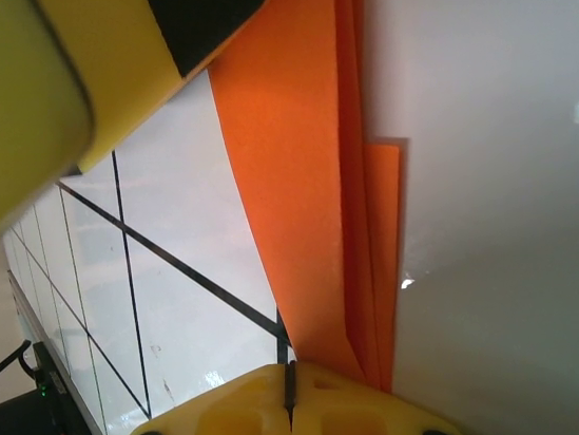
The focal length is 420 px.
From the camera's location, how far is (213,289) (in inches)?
4.64

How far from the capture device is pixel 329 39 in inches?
2.50

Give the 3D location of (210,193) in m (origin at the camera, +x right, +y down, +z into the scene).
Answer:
(-0.021, -0.006, 0.108)

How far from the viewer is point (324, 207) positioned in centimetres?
7.4

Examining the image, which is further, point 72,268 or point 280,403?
point 72,268

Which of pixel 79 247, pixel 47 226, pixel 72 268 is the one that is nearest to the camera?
pixel 79 247

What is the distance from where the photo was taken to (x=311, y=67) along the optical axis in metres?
0.067

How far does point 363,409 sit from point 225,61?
0.068 m

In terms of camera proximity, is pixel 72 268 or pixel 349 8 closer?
pixel 349 8

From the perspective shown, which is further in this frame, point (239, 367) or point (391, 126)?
point (239, 367)

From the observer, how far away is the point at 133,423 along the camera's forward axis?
0.755ft

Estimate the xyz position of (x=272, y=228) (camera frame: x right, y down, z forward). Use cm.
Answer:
(-0.4, 0.2, 8.6)

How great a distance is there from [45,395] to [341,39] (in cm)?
47.4

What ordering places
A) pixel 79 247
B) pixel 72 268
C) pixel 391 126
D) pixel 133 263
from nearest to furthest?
pixel 391 126 < pixel 133 263 < pixel 79 247 < pixel 72 268

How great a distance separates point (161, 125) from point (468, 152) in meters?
0.091

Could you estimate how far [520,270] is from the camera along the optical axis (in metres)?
0.053

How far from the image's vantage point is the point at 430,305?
6.4cm

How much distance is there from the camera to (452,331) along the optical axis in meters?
0.062

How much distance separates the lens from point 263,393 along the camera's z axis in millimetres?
75

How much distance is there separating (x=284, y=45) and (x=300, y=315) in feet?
0.169

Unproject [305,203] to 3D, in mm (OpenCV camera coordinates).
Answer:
(3, -3, 77)

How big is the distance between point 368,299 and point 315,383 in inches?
0.79
